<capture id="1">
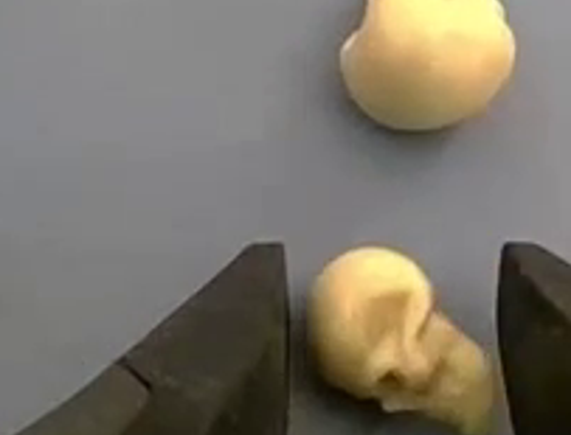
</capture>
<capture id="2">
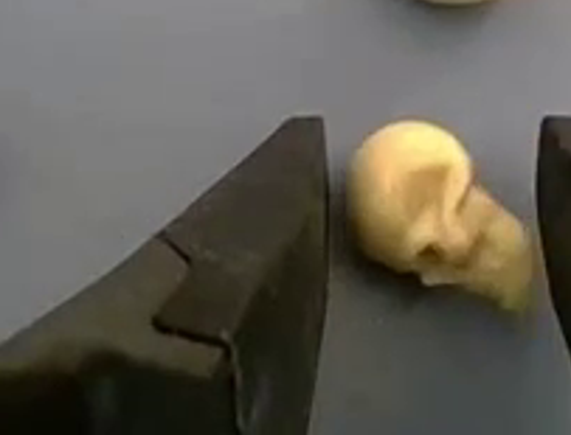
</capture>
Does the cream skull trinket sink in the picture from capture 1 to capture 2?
no
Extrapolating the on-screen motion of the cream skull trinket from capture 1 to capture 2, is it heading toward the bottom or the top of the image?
the top
